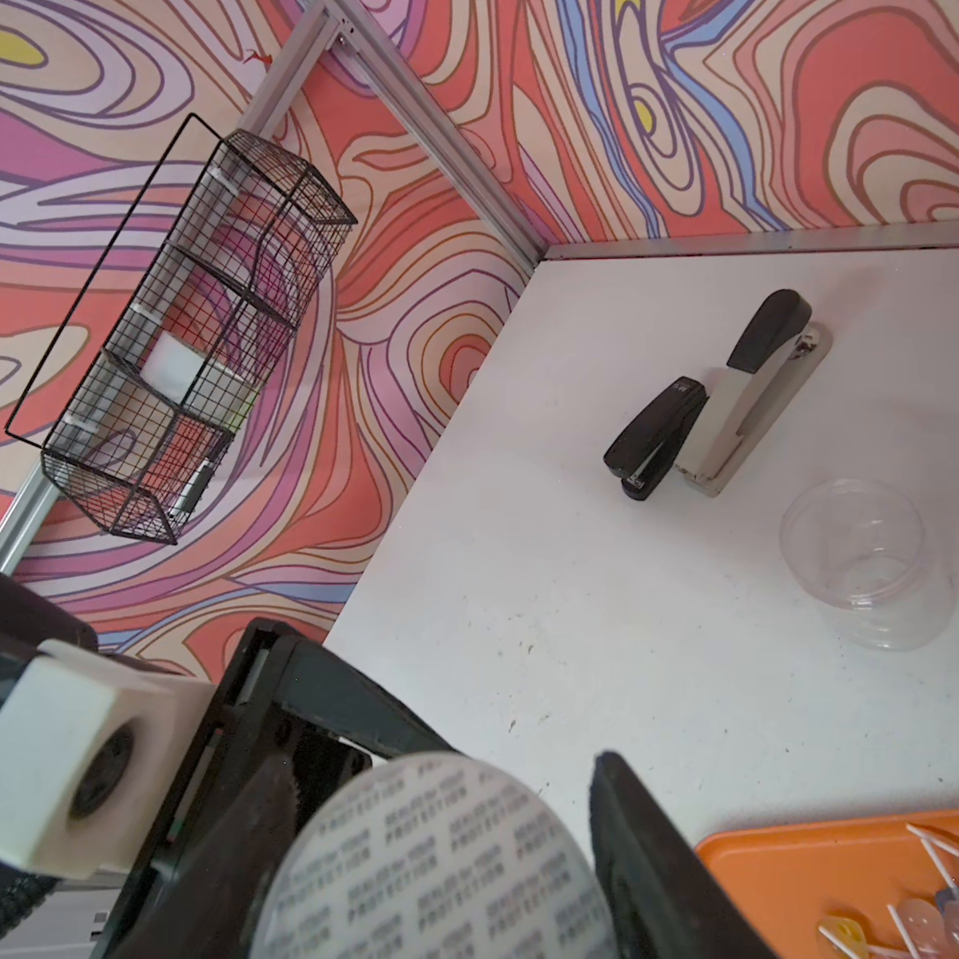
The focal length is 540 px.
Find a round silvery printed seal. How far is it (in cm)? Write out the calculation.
Location: (437, 863)
Endpoints: (286, 855), (583, 855)
Span in the image = 583 − 286 = 297 px
Physical span ≈ 5.0 cm
Depth = focal length × physical span ÷ span in the image = 540 × 5.0 ÷ 297 = 9.1 cm
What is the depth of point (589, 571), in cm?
49.3
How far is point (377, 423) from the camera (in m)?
0.772
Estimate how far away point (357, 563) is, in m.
0.816
